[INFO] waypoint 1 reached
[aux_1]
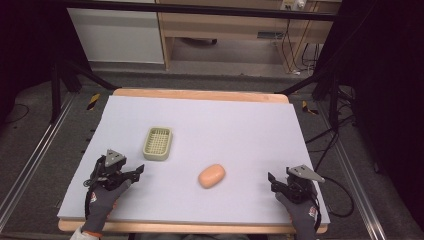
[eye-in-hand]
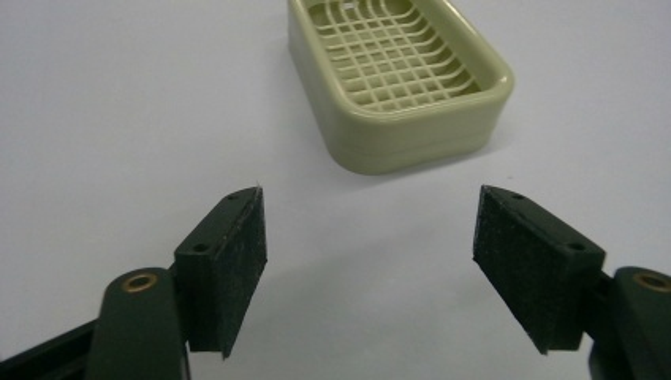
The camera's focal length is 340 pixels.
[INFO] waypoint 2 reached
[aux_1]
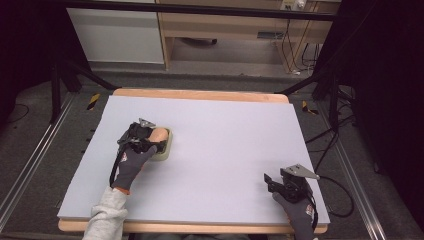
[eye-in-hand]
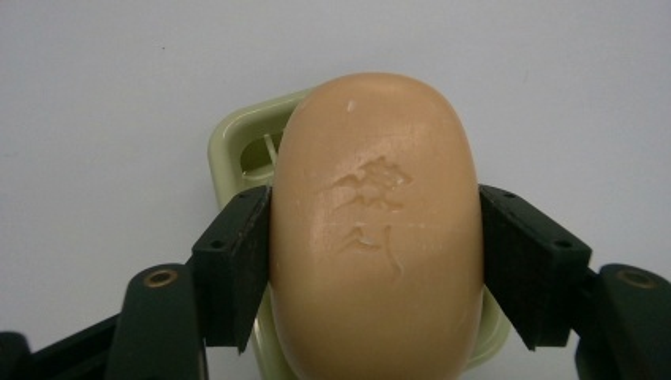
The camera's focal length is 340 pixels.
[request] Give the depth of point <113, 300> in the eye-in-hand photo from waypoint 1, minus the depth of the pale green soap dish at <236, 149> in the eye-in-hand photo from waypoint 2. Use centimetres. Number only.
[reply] -8.5
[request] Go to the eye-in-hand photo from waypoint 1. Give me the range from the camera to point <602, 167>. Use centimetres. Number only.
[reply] 16.7
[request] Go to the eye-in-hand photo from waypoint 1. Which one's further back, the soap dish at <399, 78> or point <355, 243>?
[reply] soap dish at <399, 78>
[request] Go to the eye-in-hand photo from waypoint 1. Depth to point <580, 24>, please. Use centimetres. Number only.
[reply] 23.8
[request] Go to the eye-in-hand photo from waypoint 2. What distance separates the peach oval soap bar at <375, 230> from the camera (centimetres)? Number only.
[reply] 7.7
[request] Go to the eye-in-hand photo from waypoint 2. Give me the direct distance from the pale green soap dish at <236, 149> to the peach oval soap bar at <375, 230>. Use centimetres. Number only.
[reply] 9.0
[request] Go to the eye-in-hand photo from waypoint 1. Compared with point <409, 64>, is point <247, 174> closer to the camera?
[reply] Yep.
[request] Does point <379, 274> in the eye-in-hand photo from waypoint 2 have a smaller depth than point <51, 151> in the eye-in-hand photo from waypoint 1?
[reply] Yep.
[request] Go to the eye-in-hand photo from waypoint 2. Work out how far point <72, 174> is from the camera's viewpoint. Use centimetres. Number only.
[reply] 17.2
